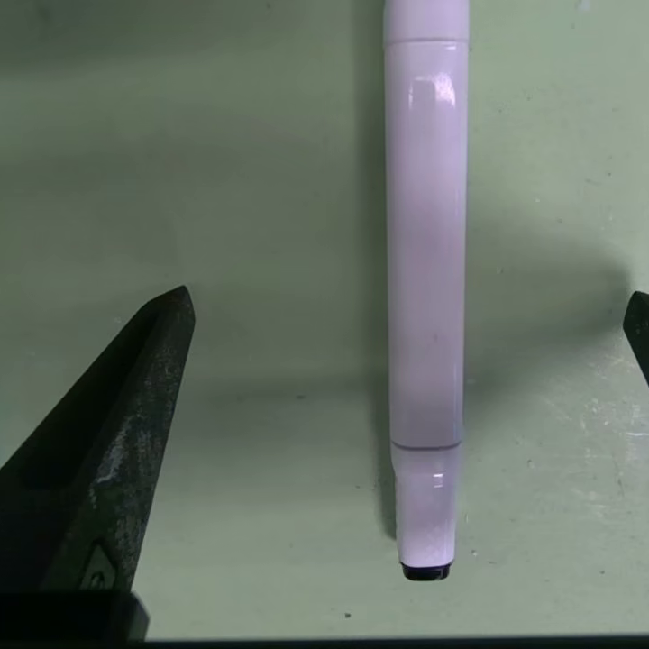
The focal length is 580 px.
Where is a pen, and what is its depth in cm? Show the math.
Pixel: (425, 297)
Opposite edges: (388, 290), (464, 290)
Apparent size = 464 - 388 = 76 px
True size ~ 1.5 cm
Distance from the camera = focal length * true size / apparent size = 580 * 1.5 / 76 = 11.4 cm
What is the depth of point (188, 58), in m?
0.117
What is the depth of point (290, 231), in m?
0.127
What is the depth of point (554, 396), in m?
0.138
